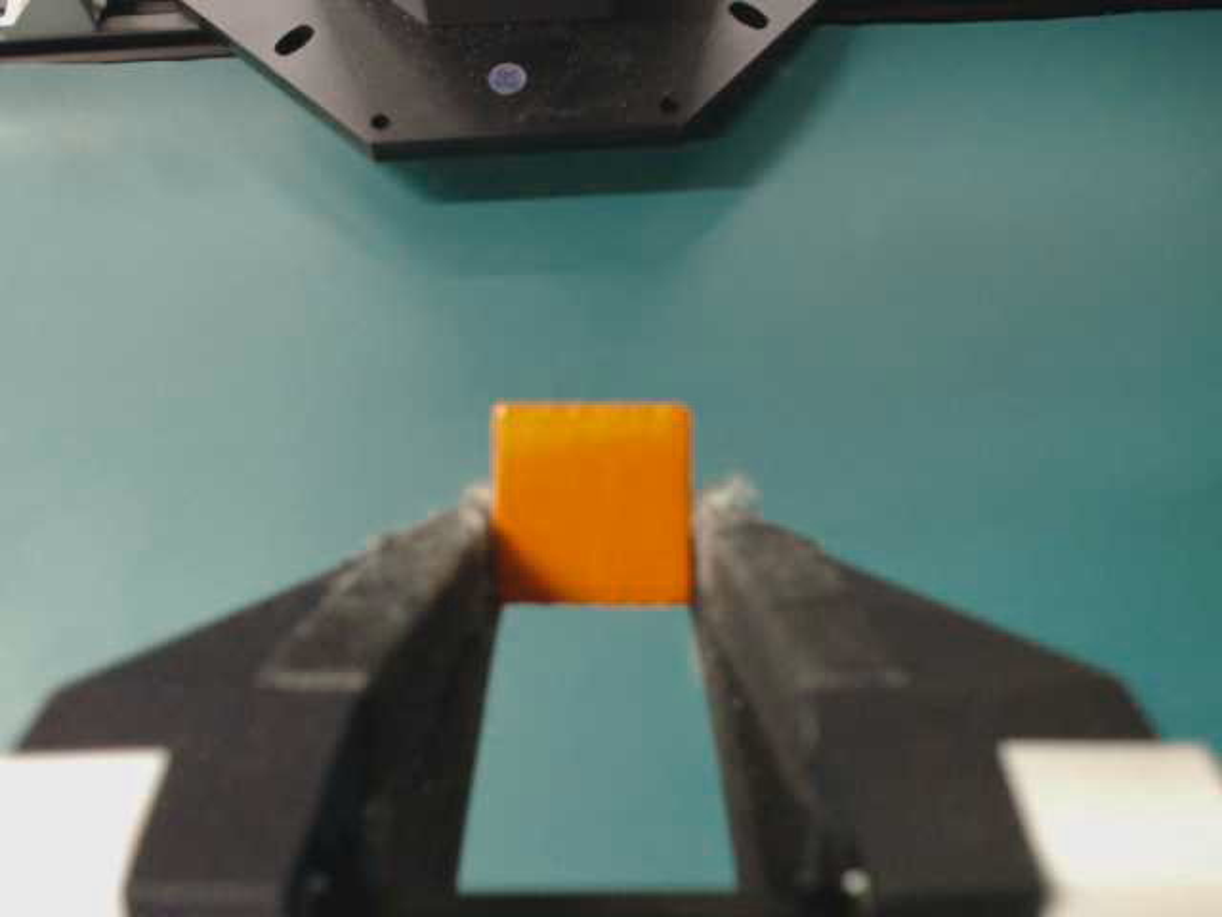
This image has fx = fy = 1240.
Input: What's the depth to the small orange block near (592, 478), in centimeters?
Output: roughly 14.5 cm
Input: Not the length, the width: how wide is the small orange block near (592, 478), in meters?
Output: roughly 0.023 m
